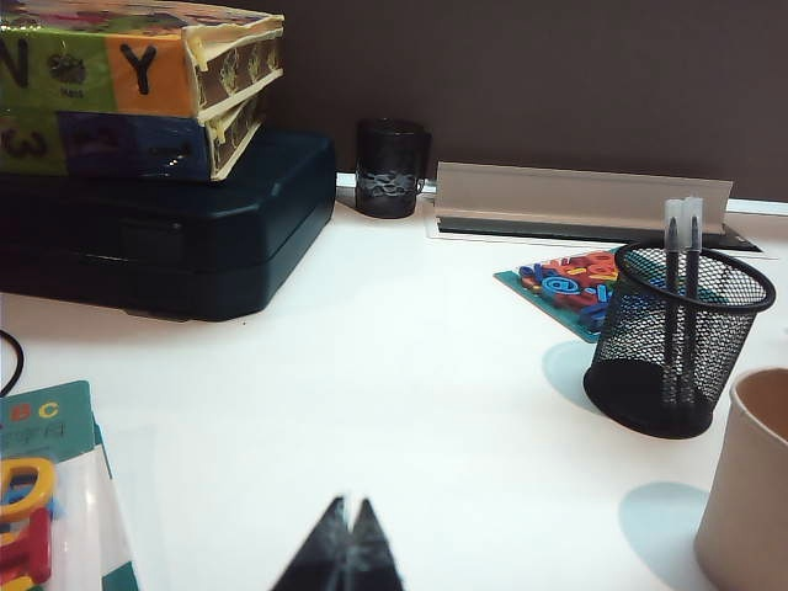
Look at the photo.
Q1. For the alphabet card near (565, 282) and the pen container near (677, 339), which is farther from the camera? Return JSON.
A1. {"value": "alphabet card"}

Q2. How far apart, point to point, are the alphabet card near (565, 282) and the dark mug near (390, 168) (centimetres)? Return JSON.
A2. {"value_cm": 24.0}

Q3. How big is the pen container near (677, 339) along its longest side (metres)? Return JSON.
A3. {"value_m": 0.125}

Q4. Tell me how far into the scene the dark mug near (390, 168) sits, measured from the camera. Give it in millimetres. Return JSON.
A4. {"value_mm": 627}

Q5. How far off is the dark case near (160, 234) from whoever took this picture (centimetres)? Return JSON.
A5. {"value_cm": 39.4}

